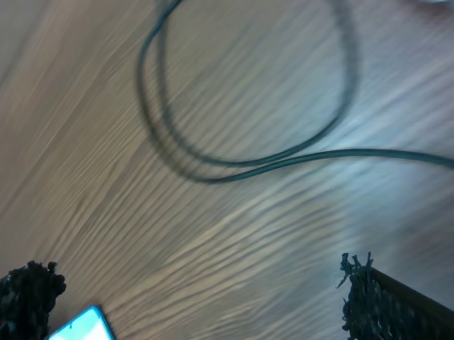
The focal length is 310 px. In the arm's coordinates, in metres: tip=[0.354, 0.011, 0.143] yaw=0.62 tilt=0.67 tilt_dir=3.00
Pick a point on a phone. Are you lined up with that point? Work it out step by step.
Phone: at (87, 322)
Spot straight below the gripper: (310, 218)
Gap right in the picture: about -0.241 m
Gap up in the picture: about -0.136 m
Picture right, in the arm's axes = (cos(yaw), sin(yaw)) = (cos(0.62), sin(0.62)) = (0.814, 0.581)
Picture up, in the arm's axes = (-sin(yaw), cos(yaw)) = (-0.581, 0.814)
Move = gap right * picture right + gap up * picture up = -0.241 * (0.814, 0.581) + (-0.136) * (-0.581, 0.814) = (-0.117, -0.251) m
Goal = tip + move = (0.354, 0.011) + (-0.117, -0.251) = (0.237, -0.240) m
Distance to move = sqrt((-0.117)^2 + (-0.251)^2) = 0.277 m
Lined up (within 0.02 m)? 0.277 >= 0.02, so no
